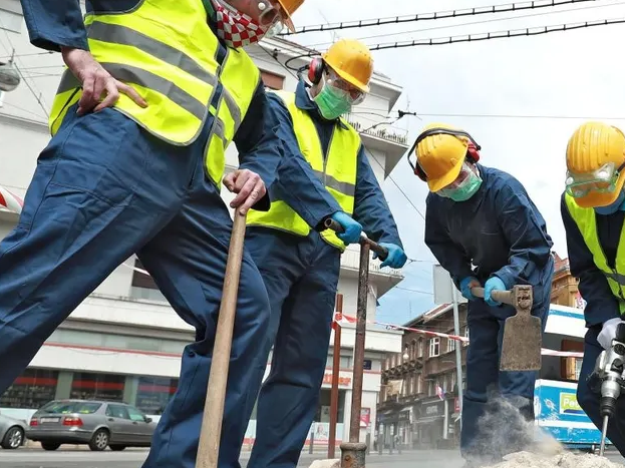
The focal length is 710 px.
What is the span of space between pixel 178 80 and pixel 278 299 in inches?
49.9

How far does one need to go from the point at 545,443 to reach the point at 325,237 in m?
1.66

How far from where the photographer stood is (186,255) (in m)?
2.68

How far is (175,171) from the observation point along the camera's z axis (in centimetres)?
238

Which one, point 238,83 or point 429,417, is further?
point 429,417

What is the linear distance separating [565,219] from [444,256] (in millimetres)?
945

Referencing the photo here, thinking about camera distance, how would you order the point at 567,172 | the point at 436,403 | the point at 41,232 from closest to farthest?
the point at 41,232 < the point at 567,172 < the point at 436,403

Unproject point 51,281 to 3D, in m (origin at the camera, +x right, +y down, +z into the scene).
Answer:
(-0.70, 0.13, 2.11)

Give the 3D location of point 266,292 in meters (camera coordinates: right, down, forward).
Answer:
(-0.17, 0.23, 2.84)

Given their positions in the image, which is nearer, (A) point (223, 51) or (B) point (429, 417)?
(A) point (223, 51)

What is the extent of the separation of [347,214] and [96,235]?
1556 millimetres

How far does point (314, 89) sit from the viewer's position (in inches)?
150

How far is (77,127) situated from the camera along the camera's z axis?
7.38ft

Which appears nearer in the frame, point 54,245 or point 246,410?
point 54,245

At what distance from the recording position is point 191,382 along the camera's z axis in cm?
270

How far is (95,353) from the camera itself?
23.3 meters

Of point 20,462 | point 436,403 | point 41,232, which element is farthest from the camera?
point 436,403

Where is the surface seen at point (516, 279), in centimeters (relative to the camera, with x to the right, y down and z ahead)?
(111, 25, 373)

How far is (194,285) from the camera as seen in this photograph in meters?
2.69

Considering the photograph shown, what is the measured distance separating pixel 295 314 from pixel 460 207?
1.22 m

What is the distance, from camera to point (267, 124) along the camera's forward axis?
3185mm

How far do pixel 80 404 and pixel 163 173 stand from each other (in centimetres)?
1547

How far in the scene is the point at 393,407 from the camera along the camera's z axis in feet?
193
